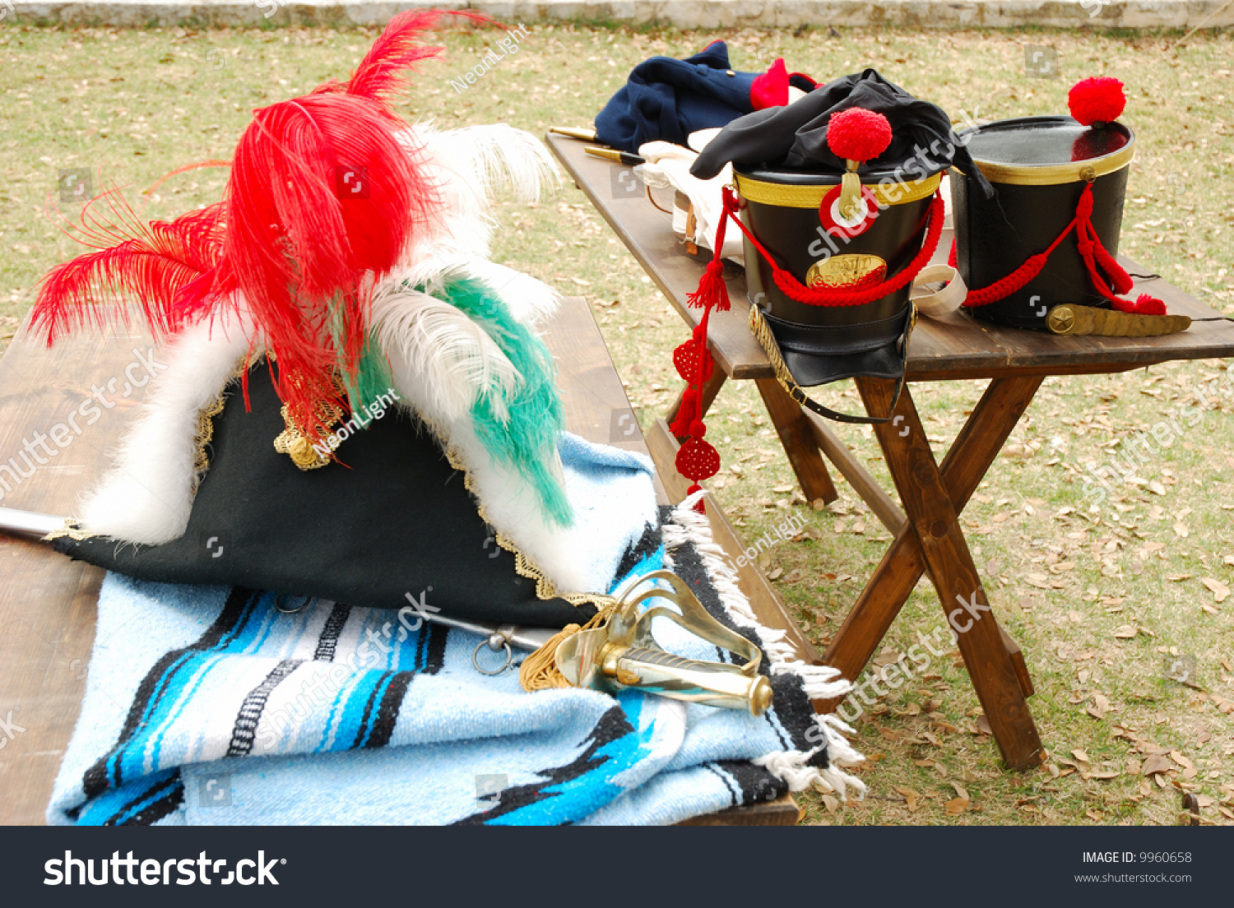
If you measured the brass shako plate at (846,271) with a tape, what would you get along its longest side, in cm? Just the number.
7.7
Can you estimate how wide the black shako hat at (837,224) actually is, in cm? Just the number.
24.4
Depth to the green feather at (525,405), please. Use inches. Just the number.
46.9
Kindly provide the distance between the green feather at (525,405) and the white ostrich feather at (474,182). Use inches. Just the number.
8.5
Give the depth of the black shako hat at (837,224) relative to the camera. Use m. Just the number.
1.242
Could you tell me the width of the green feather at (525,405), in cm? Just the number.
7.7
